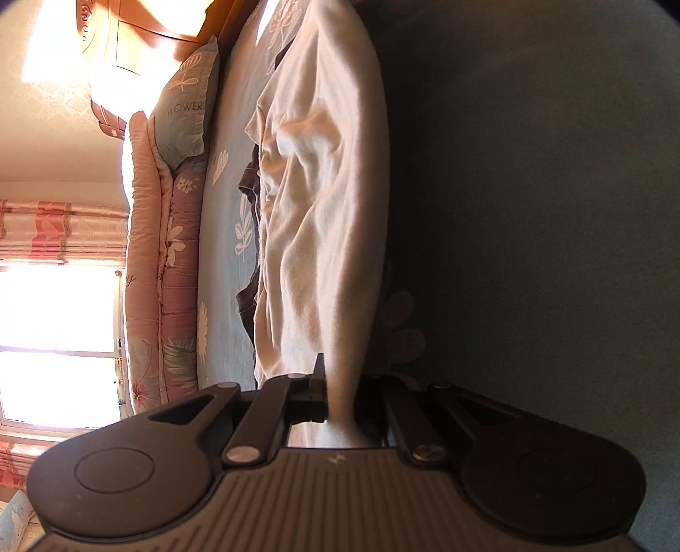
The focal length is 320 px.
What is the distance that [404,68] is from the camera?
168mm

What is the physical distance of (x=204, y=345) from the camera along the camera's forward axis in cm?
71.4

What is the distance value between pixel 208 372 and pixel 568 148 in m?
0.729

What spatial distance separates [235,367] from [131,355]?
1.794ft

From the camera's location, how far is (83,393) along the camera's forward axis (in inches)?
72.08

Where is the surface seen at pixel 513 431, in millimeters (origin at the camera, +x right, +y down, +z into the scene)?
(43, 35, 63)

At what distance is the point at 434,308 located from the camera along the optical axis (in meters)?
0.153

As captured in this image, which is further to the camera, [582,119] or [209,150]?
[209,150]

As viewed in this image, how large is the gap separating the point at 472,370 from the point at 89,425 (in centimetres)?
288.2

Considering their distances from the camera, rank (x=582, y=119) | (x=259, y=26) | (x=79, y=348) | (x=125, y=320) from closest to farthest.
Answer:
(x=582, y=119), (x=259, y=26), (x=125, y=320), (x=79, y=348)

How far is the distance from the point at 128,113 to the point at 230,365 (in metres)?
1.425

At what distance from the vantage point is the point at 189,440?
0.205 feet

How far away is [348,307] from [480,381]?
71mm

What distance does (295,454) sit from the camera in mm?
61

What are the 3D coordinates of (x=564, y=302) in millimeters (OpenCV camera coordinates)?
(85, 6, 96)

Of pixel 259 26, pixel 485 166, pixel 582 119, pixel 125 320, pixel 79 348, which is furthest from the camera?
pixel 79 348

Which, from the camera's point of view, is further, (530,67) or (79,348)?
(79,348)

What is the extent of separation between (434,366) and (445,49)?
17.8 centimetres

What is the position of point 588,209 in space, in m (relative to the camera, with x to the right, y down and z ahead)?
(0.092, -0.029, 0.086)

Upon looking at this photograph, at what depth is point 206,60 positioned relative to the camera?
748mm

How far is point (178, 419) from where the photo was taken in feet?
0.247

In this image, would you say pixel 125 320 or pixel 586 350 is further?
pixel 125 320

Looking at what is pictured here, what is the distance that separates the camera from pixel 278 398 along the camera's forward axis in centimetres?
9.0
